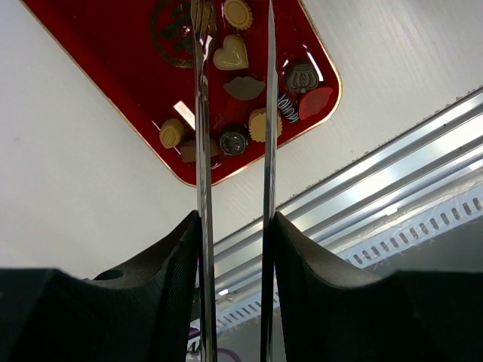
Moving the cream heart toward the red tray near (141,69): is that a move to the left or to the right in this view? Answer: Left.
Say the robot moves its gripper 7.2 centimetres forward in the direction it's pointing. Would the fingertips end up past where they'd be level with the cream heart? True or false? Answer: False.
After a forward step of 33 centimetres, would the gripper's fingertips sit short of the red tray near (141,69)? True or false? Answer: False.
